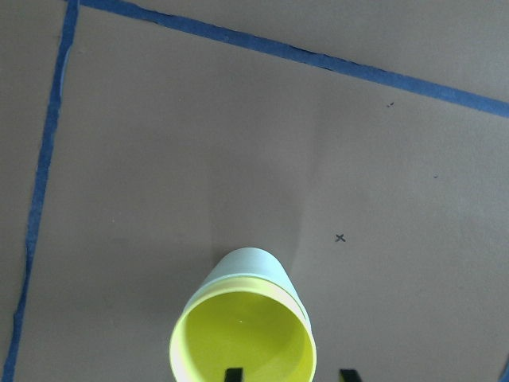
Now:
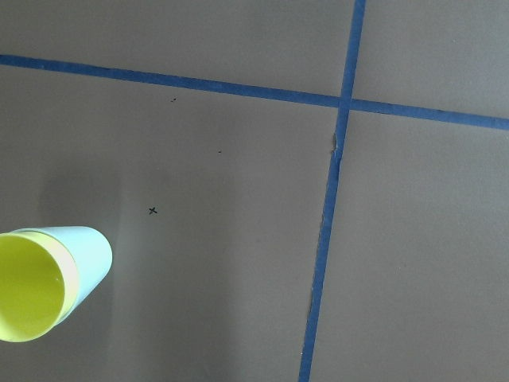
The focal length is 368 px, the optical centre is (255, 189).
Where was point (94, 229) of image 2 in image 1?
[267, 252]
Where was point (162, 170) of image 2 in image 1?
[361, 191]
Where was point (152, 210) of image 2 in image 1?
[339, 237]
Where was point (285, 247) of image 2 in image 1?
[491, 298]
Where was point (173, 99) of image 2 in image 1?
[390, 104]
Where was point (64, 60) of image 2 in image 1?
[256, 35]
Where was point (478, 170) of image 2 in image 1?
out of view
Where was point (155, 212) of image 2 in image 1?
[343, 240]
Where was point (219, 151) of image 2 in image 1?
[436, 176]
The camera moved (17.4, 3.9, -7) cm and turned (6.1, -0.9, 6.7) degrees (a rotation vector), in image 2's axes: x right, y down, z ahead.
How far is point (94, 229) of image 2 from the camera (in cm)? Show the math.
Match in image 1: (267, 252)
Lens distortion: small
With the camera's turn undone = (267, 252) rotated by (-6.1, 0.9, -6.7) degrees = (283, 291)
Shift in x = 283 − 94 = 189 px
Pixels from centre = 283 − 255 = 28 px
Depth = (focal length × move right − pixels from centre × move ahead) ÷ shift = (368 × 17.4 − 28 × (-7)) ÷ 189 = (6403.2 − (-196)) ÷ 189 = 6599.2 ÷ 189 = 34.9 cm
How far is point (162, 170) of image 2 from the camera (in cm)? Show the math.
Match in image 1: (361, 191)
Lens distortion: small
With the camera's turn undone = (361, 191) rotated by (-6.1, 0.9, -6.7) degrees = (370, 217)
Shift in x = 370 − 162 = 208 px
Pixels from centre = 370 − 255 = 115 px
Depth = (focal length × move right − pixels from centre × move ahead) ÷ shift = (368 × 17.4 − 115 × (-7)) ÷ 208 = (6403.2 − (-805)) ÷ 208 = 7208.2 ÷ 208 = 34.7 cm
